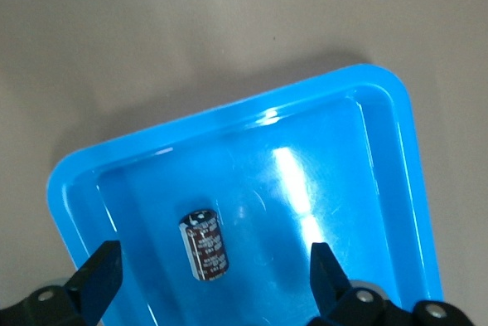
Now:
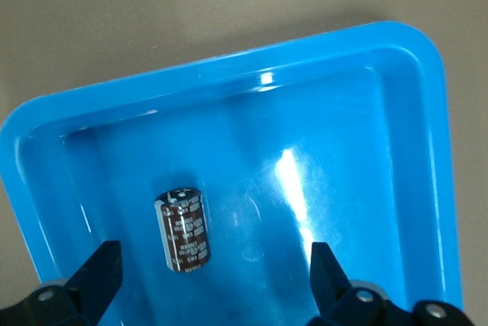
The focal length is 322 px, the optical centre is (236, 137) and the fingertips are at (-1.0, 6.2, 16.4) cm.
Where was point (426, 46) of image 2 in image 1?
[393, 82]
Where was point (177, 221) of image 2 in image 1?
[200, 240]
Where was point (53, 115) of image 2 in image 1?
[91, 164]
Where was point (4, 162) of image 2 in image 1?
[54, 204]
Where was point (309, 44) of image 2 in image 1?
[296, 89]
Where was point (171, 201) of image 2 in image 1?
[193, 224]
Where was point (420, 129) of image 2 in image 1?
[394, 146]
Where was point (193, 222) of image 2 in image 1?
[213, 239]
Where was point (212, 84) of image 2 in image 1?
[216, 127]
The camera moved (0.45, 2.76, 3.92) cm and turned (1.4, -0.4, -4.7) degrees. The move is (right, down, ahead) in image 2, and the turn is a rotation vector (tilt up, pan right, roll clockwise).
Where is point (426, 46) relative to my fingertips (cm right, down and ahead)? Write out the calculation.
In image 1: (393, 82)
Lens distortion: small
Corrected for the turn = (393, 82) rotated by (-1.4, 0.4, 4.7) degrees = (399, 103)
Parallax in y = 103 − 46 = 57 px
Pixels from centre = 103 − 137 = -34 px
Depth = (focal length × move down − pixels from centre × move ahead) ÷ parallax = (322 × 2.76 − (-34) × 3.92) ÷ 57 = (888.72 − (-133.28)) ÷ 57 = 1022 ÷ 57 = 17.9 cm
Right of the camera ≈ 10.7 cm
Down from the camera ≈ -5.2 cm
From the fingertips = (right, down, depth) − fingertips = (10.7, -5.2, 17.9) − (-1.0, 6.2, 16.4) = (11.7, -11.4, 1.5) cm
Would the fingertips close on that exact spot? no
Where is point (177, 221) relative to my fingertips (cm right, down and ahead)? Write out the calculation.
In image 1: (200, 240)
Lens distortion: small
Corrected for the turn = (200, 240) rotated by (-1.4, 0.4, 4.7) degrees = (193, 245)
Parallax in y = 245 − 221 = 24 px
Pixels from centre = 245 − 137 = 108 px
Depth = (focal length × move down − pixels from centre × move ahead) ÷ parallax = (322 × 2.76 − 108 × 3.92) ÷ 24 = (888.72 − 423.36) ÷ 24 = 465.36 ÷ 24 = 19.4 cm
Right of the camera = (x − centre x) × depth ÷ focal length = (177 − 236) × 19.4 ÷ 322 = -3.6 cm
Down from the camera = (y − centre y) × depth ÷ focal length = (221 − 137) × 19.4 ÷ 322 = 5.1 cm
From the fingertips = (right, down, depth) − fingertips = (-3.6, 5.1, 19.4) − (-1.0, 6.2, 16.4) = (-2.6, -1.1, 3.0) cm
Would the fingertips close on that exact spot? no
